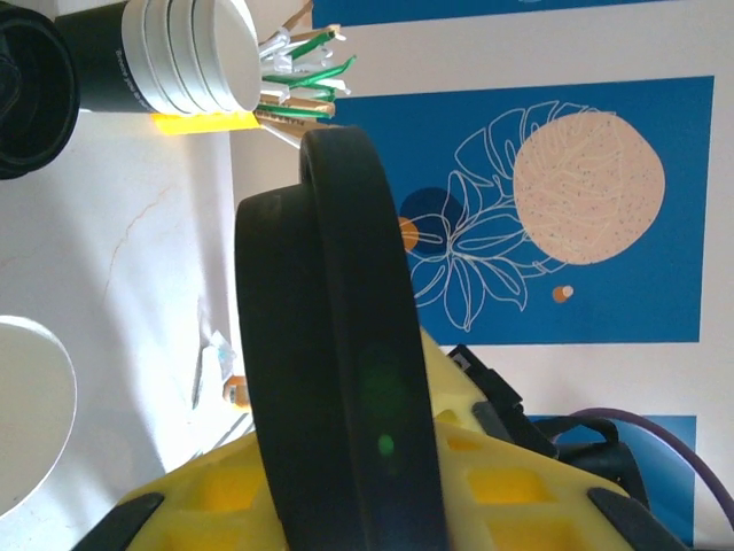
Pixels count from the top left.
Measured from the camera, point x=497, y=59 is 706 millimetres away.
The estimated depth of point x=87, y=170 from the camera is 395 millimetres.
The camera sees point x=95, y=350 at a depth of 402 millimetres.
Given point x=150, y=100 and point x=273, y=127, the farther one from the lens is point x=273, y=127.
